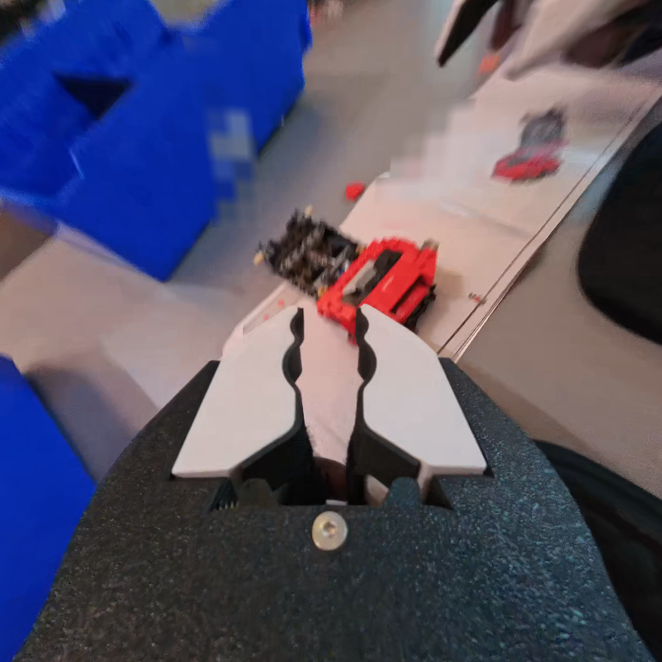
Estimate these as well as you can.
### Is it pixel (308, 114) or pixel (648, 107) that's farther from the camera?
pixel (308, 114)

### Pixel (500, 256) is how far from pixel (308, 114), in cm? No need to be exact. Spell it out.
twenty-six centimetres

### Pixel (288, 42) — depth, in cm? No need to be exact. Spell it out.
twenty-seven centimetres

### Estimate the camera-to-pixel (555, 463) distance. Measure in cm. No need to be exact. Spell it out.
thirteen centimetres

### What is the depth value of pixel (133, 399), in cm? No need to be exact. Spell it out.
twenty-one centimetres

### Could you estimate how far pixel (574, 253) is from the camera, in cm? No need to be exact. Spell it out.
nineteen centimetres

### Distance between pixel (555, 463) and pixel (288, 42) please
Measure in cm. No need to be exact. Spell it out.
thirty-eight centimetres

